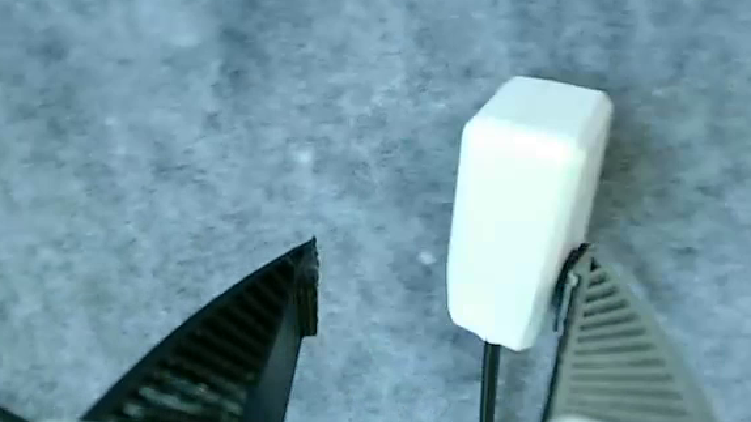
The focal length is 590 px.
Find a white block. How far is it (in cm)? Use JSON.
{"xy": [525, 205], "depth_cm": 11.2}
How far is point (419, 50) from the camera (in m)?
0.126
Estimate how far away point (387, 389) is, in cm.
16.2
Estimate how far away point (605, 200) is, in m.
0.136
